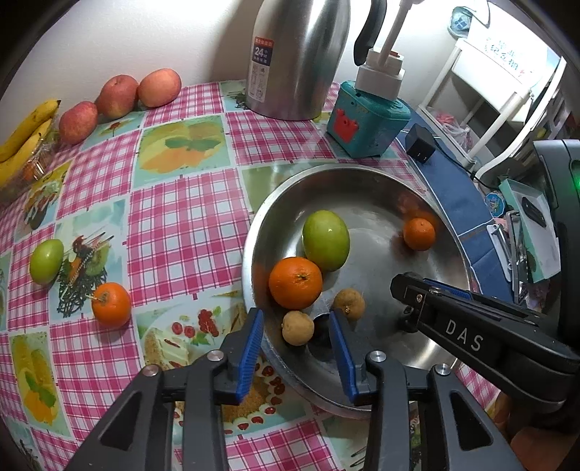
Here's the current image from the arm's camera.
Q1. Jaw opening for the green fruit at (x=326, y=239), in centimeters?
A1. About 3.8 centimeters.

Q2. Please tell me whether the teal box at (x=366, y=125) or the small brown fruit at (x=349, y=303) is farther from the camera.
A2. The teal box.

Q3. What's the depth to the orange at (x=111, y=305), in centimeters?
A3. About 11.9 centimeters.

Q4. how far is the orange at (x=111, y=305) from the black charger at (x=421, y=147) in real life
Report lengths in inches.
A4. About 16.9 inches.

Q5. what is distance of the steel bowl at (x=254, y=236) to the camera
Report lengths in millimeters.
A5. About 160 millimeters.

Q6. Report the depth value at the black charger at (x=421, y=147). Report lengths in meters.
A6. About 0.283 meters.

